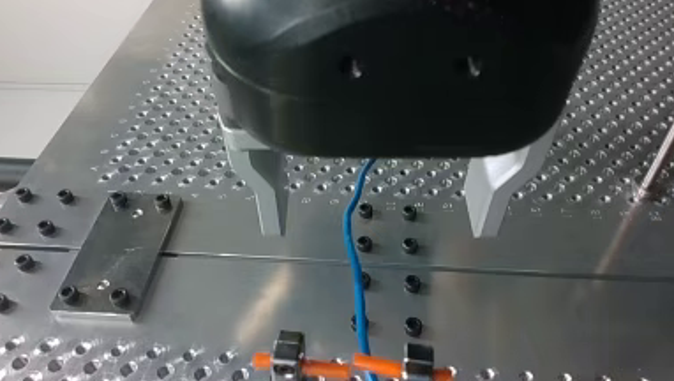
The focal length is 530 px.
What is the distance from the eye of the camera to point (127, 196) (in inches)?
14.83

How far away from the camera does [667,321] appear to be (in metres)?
0.304

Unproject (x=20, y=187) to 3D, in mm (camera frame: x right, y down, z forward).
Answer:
(-226, -2, 385)

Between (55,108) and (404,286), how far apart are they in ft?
5.200

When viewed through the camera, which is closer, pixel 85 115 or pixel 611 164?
pixel 611 164

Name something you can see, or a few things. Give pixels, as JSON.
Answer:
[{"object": "cable", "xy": [353, 263]}]

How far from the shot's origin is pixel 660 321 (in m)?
0.304

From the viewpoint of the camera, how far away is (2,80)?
66.79 inches

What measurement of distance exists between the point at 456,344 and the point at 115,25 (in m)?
1.520

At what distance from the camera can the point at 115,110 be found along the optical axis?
1.517ft

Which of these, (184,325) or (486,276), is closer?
(184,325)

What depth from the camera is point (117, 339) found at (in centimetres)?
29.9

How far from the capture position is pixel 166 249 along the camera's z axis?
0.347 metres

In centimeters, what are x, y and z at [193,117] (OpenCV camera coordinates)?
(-12.1, -6.2, 45.5)

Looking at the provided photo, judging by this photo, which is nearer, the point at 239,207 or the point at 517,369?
the point at 517,369

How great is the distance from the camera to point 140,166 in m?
0.407

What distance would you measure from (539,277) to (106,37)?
1.544 meters

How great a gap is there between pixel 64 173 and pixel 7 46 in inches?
58.79
